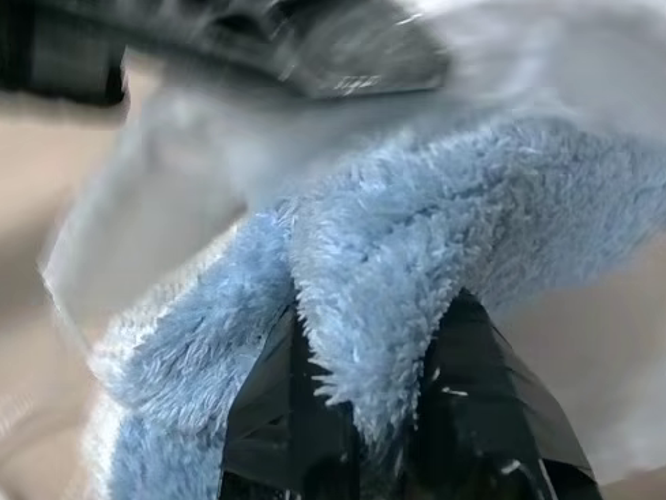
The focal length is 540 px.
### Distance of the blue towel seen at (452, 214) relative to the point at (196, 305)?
4.3 centimeters

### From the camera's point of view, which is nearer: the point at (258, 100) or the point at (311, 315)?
the point at (311, 315)

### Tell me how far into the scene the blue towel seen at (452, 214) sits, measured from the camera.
7.1 centimeters

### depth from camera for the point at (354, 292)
6.6 centimeters

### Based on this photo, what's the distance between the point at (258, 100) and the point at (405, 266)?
4.5 centimeters

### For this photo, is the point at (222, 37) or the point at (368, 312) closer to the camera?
the point at (368, 312)

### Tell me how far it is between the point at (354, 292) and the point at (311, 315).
0.7 centimeters

